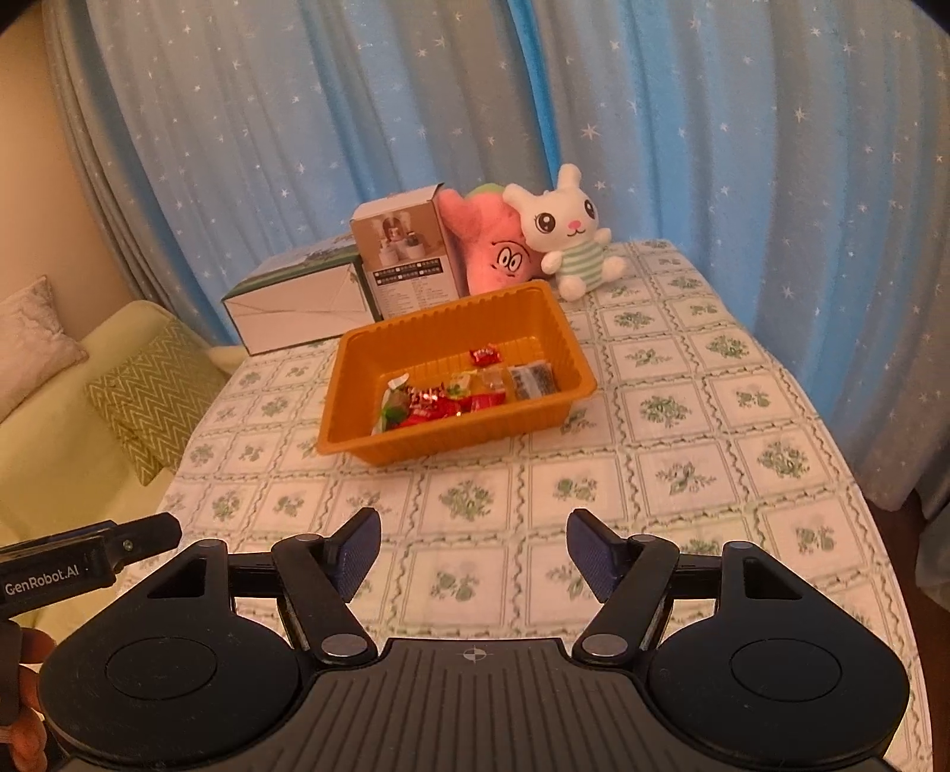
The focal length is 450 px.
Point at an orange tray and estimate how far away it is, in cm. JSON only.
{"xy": [427, 344], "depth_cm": 56.6}
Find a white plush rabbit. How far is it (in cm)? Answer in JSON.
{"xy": [559, 221], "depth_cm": 56.7}
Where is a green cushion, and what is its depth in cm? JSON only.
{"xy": [153, 400], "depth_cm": 108.4}
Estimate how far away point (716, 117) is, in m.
0.582
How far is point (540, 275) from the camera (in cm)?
67.9
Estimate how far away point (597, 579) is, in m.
0.101
